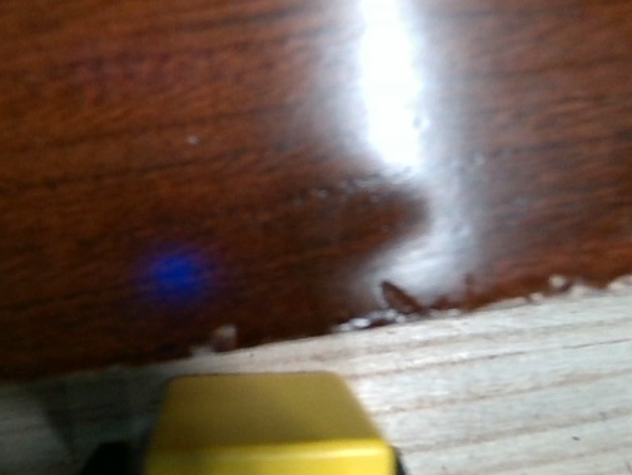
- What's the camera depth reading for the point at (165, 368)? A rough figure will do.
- 15 centimetres.
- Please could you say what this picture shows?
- It shows a blurry close-up of a shiny dark brown wood-grain surface beside a pale wooden one, with a yellow object at the bottom edge.
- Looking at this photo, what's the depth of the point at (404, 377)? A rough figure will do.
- 16 centimetres.
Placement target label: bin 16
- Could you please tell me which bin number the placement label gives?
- Bin 16
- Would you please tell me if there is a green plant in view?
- No, there isn't.
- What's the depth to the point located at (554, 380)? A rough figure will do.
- 17 centimetres.
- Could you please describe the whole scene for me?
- A glossy, reddish-brown wood-grain surface fills the upper part of the view, with a bright white reflection and a small blue glow on it. Its chipped lower edge meets a pale surface with light wood grain. A yellow object with dark parts beside it sticks up from the bottom of the frame, and the image is rather blurry.
